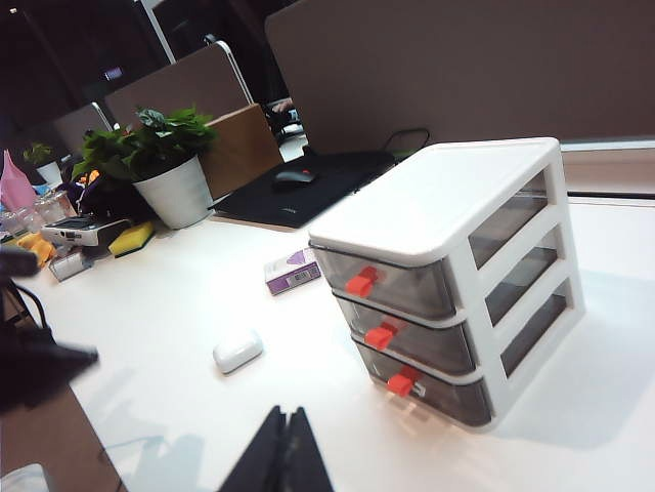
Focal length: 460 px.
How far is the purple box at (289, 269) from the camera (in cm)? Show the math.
Real size ≈ 4.6 cm
Endpoints: (284, 257), (296, 286)
Size in the image = √((296 − 284)² + (286 − 257)²) = 31 px
Distance = focal length × real size / size in the image = 460 × 4.6 / 31 = 68.3 cm
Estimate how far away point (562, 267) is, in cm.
37.2
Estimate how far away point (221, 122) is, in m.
1.128
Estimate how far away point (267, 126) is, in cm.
118.8
